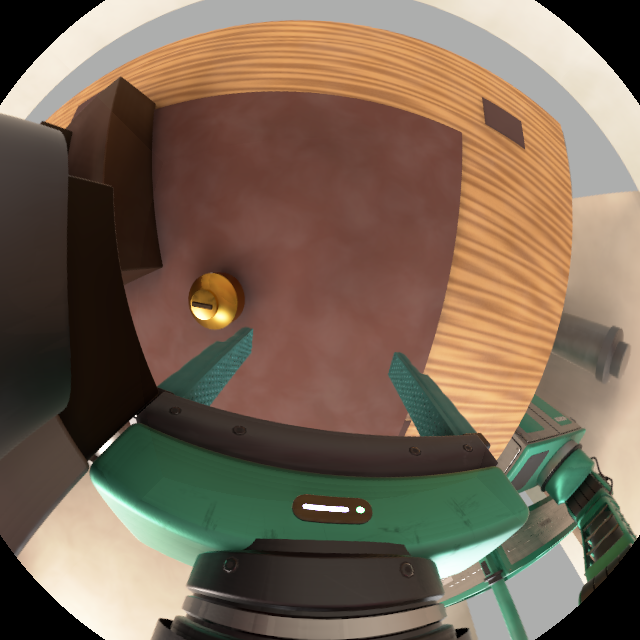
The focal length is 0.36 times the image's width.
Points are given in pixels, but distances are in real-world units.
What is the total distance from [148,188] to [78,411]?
0.924ft

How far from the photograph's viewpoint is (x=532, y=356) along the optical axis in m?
0.25

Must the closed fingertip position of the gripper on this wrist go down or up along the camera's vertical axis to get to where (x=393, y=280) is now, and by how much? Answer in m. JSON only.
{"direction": "up", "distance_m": 0.070}

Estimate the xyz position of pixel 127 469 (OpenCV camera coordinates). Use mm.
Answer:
(-48, 37, 35)

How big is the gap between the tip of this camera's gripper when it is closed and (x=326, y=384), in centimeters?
6.7

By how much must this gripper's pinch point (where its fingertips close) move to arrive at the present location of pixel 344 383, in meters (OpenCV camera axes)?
(0.026, 0.042, 0.050)

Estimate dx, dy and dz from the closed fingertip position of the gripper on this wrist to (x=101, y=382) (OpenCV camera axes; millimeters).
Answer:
(-72, -10, -158)

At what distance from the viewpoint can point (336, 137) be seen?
0.19 metres

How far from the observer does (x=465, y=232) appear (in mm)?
217

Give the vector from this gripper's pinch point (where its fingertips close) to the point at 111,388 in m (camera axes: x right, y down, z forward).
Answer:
(-0.071, -0.007, -0.154)

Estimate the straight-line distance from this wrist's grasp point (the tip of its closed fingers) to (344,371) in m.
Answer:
0.06

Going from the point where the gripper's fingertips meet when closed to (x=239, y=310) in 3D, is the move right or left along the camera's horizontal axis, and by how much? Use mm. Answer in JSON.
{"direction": "left", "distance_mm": 82}

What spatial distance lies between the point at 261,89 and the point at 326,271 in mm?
252

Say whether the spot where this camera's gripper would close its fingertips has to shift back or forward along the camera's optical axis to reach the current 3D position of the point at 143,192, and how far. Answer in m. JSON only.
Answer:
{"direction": "back", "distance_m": 0.019}

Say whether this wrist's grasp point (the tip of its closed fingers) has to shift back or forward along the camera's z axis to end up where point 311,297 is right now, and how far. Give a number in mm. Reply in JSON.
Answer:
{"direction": "forward", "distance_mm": 28}

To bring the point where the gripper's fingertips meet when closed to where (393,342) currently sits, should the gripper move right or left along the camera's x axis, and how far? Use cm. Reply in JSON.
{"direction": "right", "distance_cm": 7.8}

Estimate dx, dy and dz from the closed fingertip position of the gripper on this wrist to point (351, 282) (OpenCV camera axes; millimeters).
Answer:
(29, -67, 24)

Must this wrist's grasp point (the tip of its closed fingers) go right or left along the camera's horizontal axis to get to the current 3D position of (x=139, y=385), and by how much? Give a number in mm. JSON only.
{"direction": "left", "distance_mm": 70}

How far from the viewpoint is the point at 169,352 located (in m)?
0.25

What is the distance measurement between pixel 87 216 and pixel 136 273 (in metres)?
0.20
